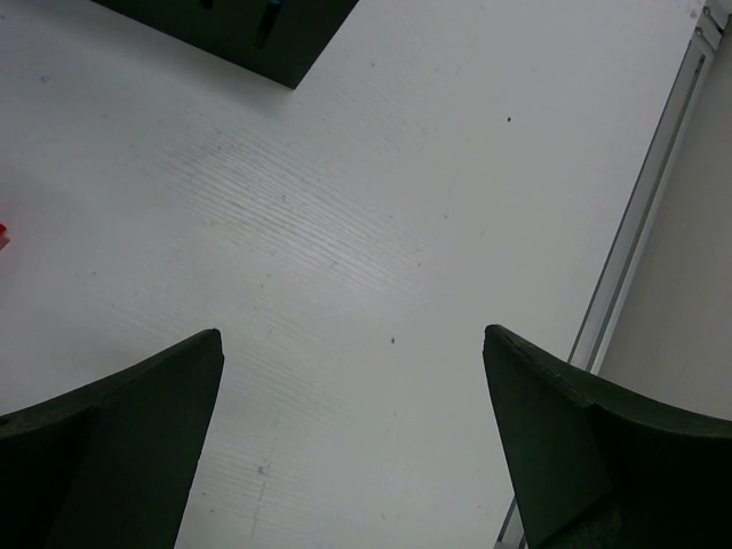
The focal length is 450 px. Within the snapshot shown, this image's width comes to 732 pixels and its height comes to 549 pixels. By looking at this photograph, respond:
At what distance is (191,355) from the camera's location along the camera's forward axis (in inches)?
4.86

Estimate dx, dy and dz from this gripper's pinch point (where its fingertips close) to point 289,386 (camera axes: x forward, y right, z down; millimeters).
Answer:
(158, -48, 54)

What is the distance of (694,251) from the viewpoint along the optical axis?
452 millimetres

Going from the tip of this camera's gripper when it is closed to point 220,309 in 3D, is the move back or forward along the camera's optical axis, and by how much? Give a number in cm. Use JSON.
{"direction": "forward", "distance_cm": 13.9}

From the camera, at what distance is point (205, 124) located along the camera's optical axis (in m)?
0.282

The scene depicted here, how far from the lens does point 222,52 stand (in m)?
0.276

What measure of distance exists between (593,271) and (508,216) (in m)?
0.113

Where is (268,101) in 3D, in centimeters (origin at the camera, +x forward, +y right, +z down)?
(29.8, -6.6, -11.7)

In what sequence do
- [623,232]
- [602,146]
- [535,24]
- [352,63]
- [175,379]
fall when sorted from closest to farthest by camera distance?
[175,379], [352,63], [535,24], [602,146], [623,232]

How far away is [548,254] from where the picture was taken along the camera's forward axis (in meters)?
0.401

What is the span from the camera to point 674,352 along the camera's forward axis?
42.1 centimetres

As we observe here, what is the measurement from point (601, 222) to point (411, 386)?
247mm

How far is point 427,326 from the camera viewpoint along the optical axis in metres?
0.351

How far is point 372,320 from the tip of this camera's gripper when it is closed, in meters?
0.183

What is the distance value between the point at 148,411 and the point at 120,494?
0.056 feet

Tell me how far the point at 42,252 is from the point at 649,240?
0.537 m

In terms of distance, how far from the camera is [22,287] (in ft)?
0.804

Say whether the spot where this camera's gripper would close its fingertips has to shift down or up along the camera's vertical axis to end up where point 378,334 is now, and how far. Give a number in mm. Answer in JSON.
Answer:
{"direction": "down", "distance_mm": 23}

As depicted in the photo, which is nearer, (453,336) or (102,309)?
(102,309)

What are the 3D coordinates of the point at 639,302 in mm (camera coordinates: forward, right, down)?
(469, 284, 26)

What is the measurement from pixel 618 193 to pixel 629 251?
2.67 inches

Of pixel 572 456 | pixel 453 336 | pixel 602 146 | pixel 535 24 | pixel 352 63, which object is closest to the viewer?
pixel 572 456

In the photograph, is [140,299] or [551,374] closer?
[551,374]

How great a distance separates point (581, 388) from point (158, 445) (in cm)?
9.4

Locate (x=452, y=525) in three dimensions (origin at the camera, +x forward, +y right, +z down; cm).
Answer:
(36.4, 6.8, 20.1)

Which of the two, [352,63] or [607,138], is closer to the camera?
[352,63]

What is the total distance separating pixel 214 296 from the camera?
28.6 cm
